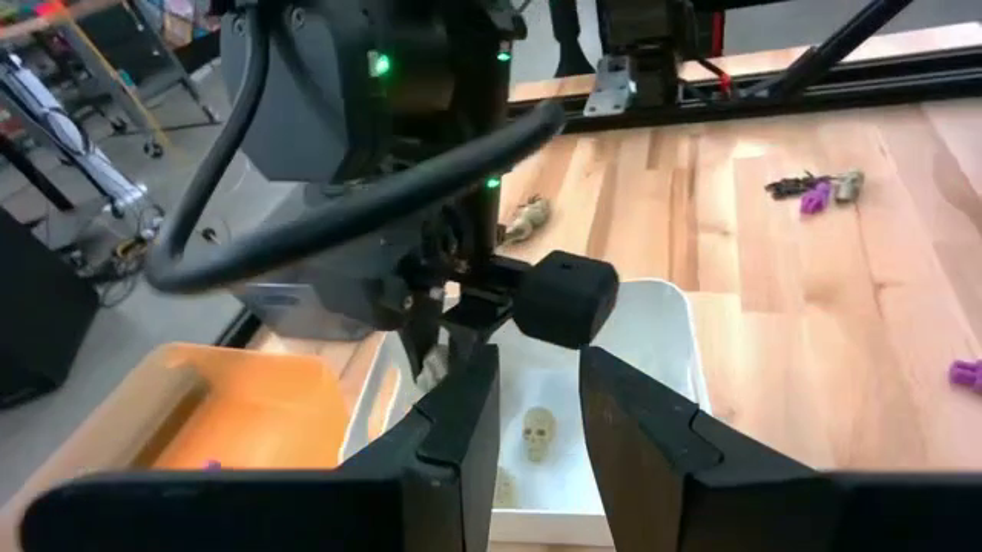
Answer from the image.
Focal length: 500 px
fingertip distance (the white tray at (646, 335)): 9.4 inches
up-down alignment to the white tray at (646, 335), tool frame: 3.6 inches down
